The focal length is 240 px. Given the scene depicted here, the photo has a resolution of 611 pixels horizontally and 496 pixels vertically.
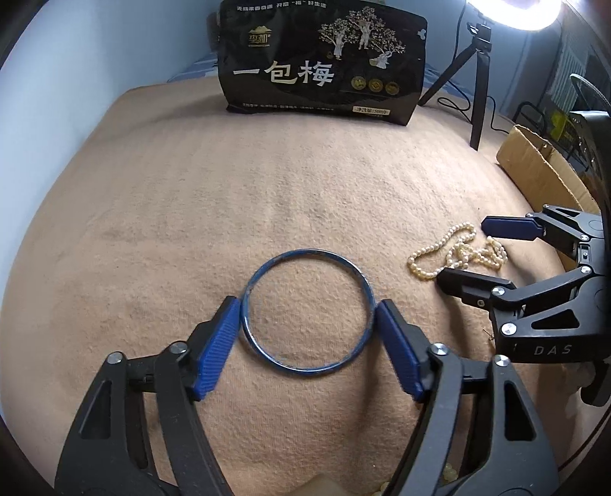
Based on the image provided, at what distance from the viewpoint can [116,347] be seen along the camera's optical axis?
0.09 metres

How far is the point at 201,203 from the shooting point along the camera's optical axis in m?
0.15

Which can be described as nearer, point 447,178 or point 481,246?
point 481,246

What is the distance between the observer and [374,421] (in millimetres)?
85

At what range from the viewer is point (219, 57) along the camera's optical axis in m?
0.19

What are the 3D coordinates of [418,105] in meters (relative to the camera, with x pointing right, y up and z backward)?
(0.186, 0.225, -0.312)

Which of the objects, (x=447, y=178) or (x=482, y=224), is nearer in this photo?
(x=482, y=224)

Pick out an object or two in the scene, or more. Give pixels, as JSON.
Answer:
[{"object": "blue bangle", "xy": [307, 313]}]

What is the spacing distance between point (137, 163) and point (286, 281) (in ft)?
0.64

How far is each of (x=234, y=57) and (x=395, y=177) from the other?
8.41 inches

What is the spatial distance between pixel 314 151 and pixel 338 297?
0.13m

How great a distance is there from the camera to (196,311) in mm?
112

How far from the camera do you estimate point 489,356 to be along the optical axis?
0.327ft

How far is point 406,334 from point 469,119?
45.3cm

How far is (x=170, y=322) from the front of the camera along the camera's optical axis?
10.6 centimetres

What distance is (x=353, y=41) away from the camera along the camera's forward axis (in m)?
0.18

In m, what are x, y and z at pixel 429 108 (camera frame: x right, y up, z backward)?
(0.209, 0.227, -0.315)

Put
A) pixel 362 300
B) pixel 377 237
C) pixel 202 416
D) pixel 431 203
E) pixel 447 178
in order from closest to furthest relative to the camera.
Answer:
1. pixel 202 416
2. pixel 362 300
3. pixel 377 237
4. pixel 431 203
5. pixel 447 178
